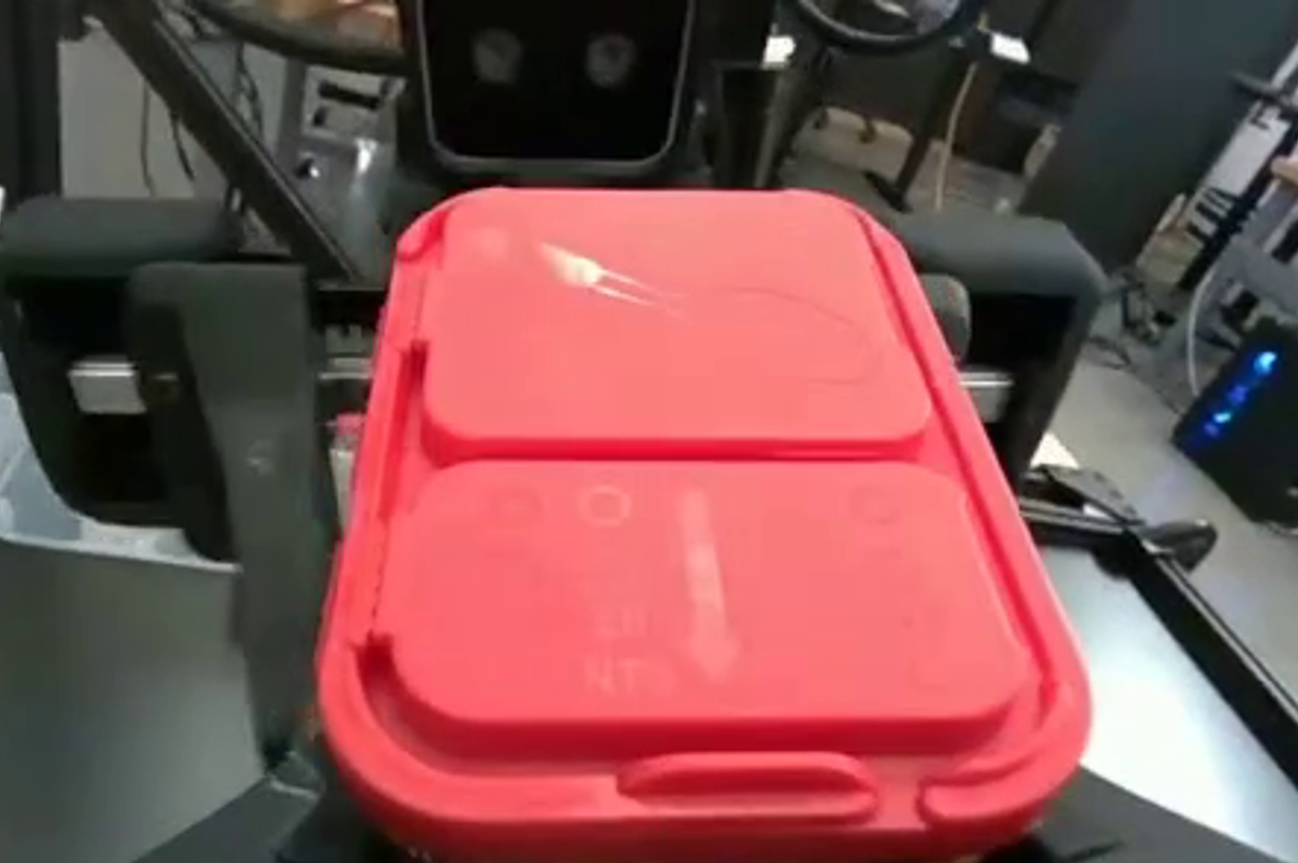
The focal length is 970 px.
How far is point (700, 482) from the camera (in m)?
0.063
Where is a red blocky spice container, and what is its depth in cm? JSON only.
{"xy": [706, 685], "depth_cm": 5.5}
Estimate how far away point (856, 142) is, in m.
4.134
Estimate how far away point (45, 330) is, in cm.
15.8
